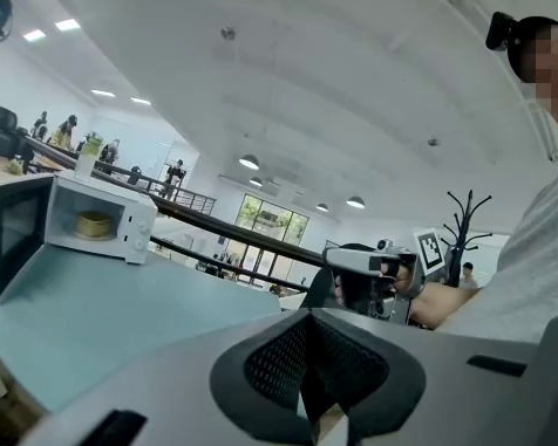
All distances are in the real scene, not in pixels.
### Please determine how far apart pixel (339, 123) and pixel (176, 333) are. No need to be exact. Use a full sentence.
Pixel (339, 123) and pixel (176, 333) are 4.2 meters apart.

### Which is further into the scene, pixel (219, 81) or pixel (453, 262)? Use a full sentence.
For pixel (219, 81) versus pixel (453, 262), the deeper object is pixel (219, 81).

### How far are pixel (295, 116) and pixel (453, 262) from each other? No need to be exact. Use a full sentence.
The segment joining pixel (295, 116) and pixel (453, 262) has a length of 4.1 meters.

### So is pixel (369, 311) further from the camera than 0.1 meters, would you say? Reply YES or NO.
YES

